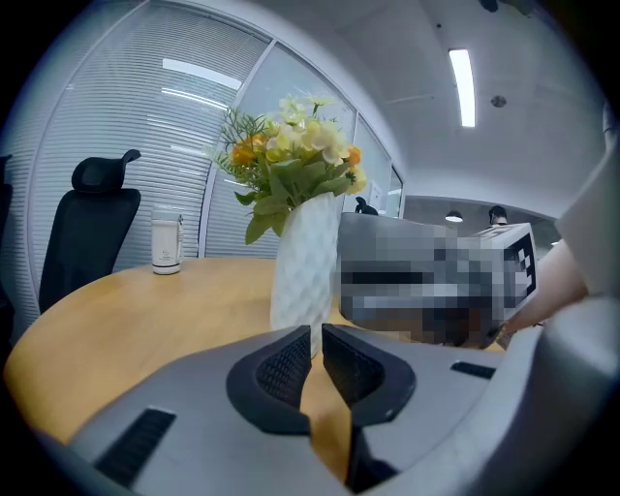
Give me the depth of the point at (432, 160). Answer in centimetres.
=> 220.6
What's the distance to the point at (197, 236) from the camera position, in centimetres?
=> 60.8
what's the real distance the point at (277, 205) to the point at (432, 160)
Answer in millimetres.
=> 3713
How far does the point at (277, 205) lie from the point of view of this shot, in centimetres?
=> 13.6
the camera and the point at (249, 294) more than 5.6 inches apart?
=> Yes
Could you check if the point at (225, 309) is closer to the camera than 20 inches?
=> Yes
